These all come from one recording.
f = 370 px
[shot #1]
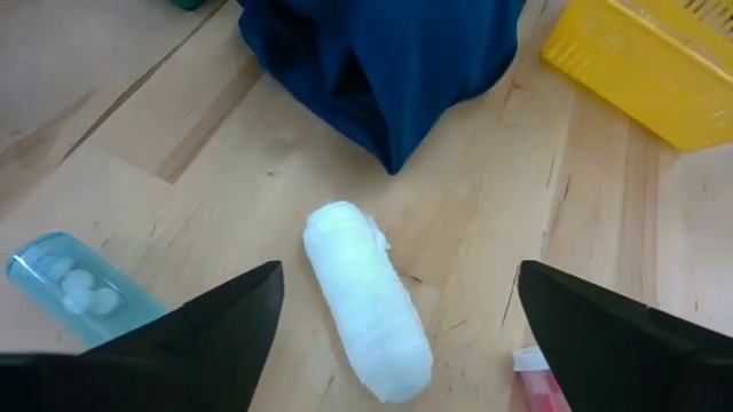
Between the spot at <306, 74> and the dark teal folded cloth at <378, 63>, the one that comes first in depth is the dark teal folded cloth at <378, 63>.
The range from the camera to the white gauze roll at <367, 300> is 5.6 inches.
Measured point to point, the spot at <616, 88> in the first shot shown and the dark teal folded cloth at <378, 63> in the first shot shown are 7.3 inches apart.
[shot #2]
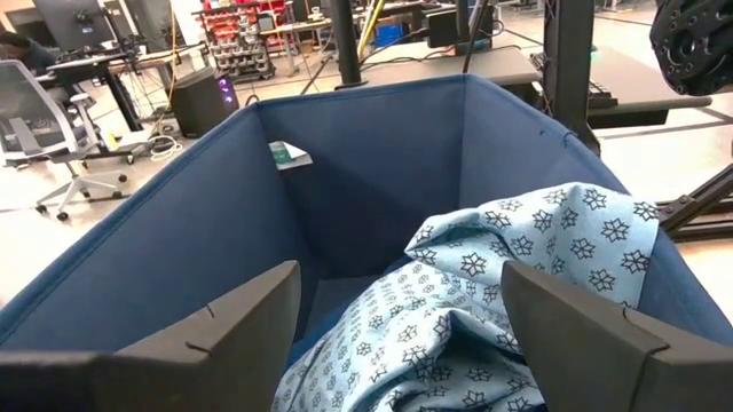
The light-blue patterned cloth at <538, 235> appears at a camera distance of 5.8 inches.
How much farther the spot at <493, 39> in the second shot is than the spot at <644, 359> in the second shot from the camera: 42.3 inches.
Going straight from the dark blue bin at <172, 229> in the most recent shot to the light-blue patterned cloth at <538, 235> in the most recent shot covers 9.4 inches.
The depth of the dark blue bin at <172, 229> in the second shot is 10.4 inches.
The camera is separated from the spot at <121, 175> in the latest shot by 135.2 inches.
